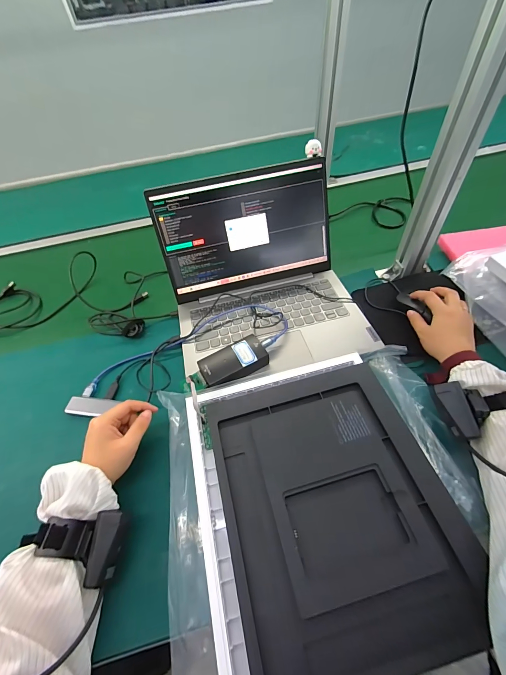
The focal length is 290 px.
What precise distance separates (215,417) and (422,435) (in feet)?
0.92

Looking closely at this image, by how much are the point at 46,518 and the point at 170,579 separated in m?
0.15

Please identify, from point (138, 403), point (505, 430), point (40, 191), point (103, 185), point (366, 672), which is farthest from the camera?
point (103, 185)

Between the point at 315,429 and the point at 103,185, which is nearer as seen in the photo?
the point at 315,429

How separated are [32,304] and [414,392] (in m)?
0.78

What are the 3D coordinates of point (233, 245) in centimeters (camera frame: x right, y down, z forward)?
(-3.8, -17.6, 56.1)

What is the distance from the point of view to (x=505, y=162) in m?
0.93

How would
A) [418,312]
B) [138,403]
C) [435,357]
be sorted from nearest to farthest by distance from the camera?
[138,403] < [435,357] < [418,312]

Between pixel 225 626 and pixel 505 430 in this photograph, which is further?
pixel 505 430

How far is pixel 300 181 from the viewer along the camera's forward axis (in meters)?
0.54

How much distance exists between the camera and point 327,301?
1.832 ft

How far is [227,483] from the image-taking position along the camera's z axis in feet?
1.16

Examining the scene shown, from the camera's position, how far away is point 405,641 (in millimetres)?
266

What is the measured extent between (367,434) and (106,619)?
13.99 inches

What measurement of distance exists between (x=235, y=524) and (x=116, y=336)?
39.2 centimetres

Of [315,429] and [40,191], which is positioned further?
[40,191]

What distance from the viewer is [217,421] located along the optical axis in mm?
406

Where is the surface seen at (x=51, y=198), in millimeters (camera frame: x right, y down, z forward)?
(-795, -549, 1158)

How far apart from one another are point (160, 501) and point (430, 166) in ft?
2.02

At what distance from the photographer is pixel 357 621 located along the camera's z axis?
27.7 cm

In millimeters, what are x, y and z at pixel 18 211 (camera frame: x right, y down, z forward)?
(-879, -472, 1101)

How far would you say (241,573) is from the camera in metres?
0.30

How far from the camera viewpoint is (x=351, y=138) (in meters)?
1.10
